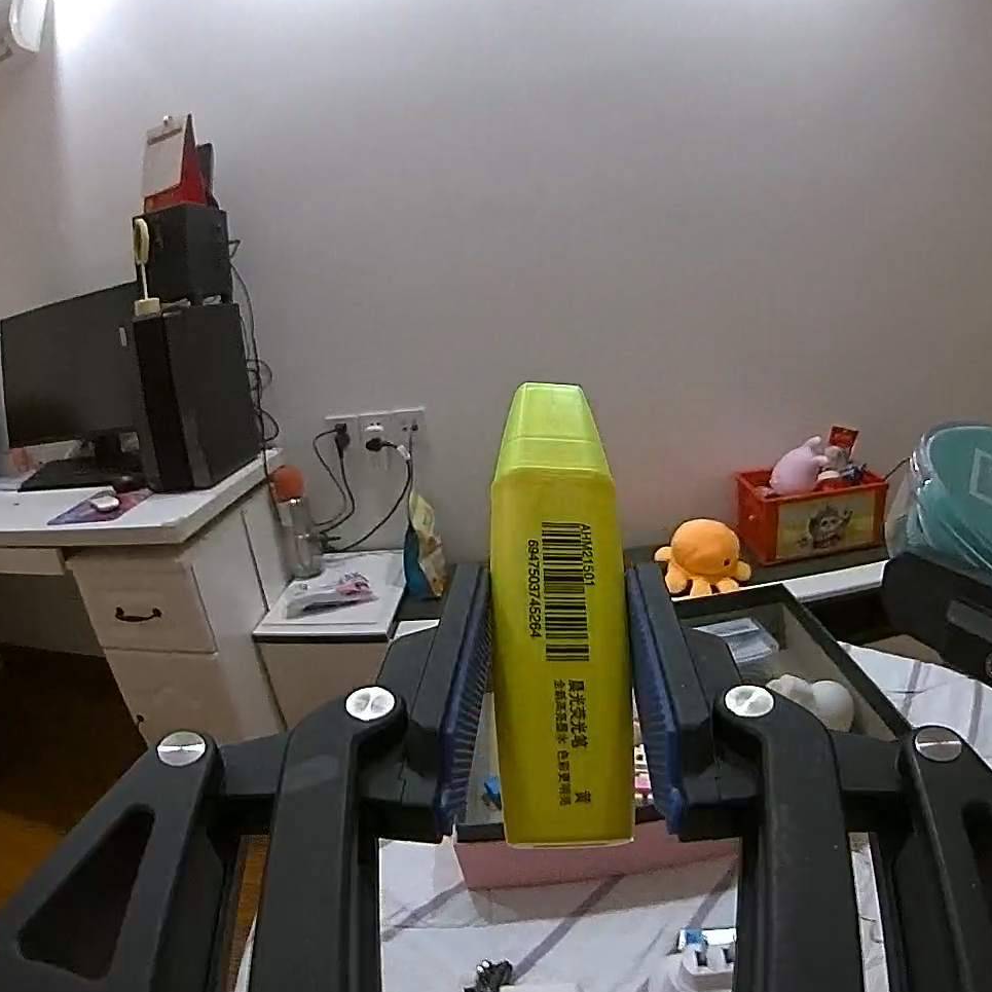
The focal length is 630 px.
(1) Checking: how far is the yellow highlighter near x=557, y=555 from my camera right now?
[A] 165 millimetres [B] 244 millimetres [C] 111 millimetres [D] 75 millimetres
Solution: C
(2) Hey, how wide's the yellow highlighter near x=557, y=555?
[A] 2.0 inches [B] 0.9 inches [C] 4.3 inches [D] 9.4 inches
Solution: B
